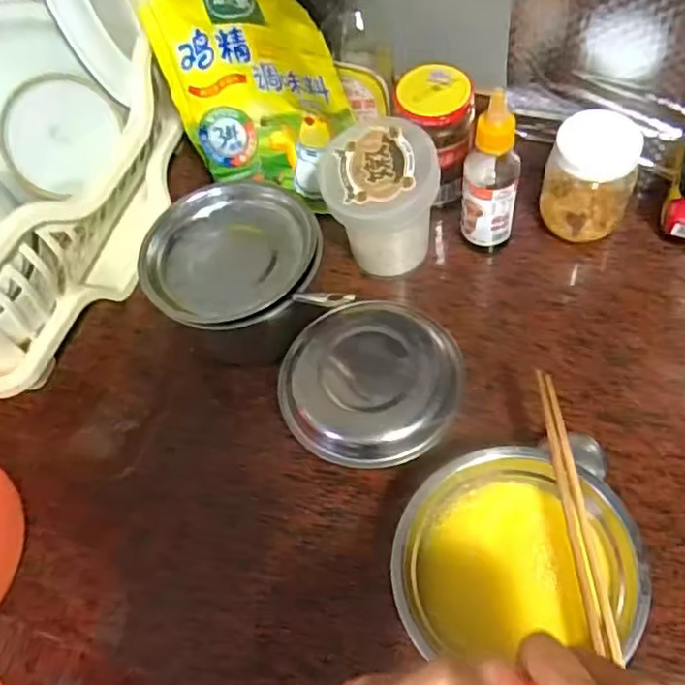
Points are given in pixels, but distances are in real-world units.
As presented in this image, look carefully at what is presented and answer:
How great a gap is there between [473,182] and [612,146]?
126 mm

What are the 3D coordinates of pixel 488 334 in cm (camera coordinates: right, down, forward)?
(13.6, -0.6, 57.4)

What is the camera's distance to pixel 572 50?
65.2 centimetres

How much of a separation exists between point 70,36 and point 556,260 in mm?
459

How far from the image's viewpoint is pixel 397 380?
0.51 metres

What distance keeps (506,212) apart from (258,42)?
26.5cm

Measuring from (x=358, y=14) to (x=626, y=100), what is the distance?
259 millimetres

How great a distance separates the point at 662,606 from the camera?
1.449ft

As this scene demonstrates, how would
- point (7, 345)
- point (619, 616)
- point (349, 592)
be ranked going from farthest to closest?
point (7, 345) → point (349, 592) → point (619, 616)

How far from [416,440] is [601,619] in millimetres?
185

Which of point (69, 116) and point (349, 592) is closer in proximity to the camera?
point (349, 592)

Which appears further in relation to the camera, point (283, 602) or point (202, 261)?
point (202, 261)

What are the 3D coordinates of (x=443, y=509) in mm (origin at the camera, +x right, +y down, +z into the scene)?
(78, 129, 473)

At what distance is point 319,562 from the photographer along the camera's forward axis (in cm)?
49.4

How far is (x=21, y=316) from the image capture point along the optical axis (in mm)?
549

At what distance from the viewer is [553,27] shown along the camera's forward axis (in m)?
0.70

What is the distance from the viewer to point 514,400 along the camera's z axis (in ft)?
1.77

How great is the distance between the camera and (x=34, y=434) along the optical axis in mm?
595

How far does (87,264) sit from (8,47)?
0.18m

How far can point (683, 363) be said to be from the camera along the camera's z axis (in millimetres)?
542

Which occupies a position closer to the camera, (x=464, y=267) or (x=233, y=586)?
(x=233, y=586)

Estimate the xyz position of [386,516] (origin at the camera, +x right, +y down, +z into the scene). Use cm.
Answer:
(3.6, 14.3, 50.4)

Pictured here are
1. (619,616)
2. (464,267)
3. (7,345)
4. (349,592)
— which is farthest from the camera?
(464,267)
